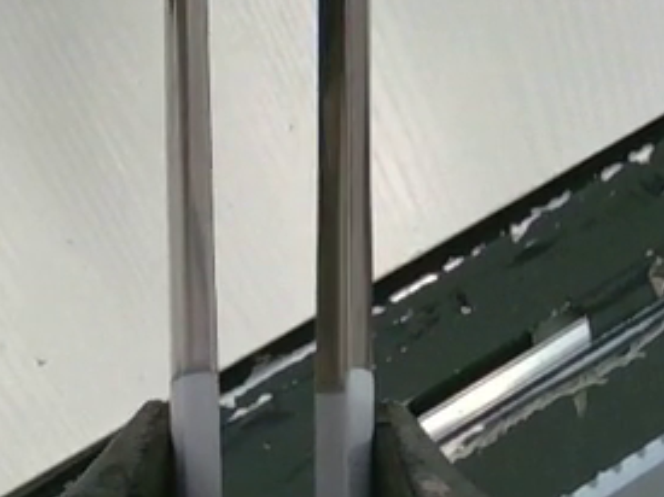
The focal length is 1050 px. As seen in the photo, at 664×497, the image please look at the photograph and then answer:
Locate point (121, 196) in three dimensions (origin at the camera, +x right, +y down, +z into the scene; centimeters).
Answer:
(-5.9, -1.4, 29.2)

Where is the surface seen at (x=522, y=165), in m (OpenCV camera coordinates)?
(0.060, -0.026, 0.338)

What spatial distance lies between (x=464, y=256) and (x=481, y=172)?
28 millimetres

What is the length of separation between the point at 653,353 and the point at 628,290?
0.098 ft

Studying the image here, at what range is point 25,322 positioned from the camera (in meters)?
0.294

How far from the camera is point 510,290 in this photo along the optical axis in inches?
13.84

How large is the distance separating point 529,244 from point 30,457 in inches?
6.82

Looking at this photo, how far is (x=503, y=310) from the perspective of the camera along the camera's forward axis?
1.158 ft

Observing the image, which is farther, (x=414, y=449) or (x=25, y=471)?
(x=25, y=471)

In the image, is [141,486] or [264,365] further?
[264,365]

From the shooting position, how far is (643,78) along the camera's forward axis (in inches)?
13.50

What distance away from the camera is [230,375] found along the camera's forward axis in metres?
0.324

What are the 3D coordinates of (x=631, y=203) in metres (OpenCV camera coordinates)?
(0.101, -0.015, 0.358)

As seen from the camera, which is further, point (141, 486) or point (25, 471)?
point (25, 471)

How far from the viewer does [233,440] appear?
332 millimetres

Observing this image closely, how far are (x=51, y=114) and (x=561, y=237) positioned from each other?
0.563ft

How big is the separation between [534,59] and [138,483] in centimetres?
24.9

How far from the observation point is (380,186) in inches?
12.65

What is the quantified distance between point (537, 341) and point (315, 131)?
0.115 m

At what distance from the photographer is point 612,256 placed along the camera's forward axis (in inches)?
14.26

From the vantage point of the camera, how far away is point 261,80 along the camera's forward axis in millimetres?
295
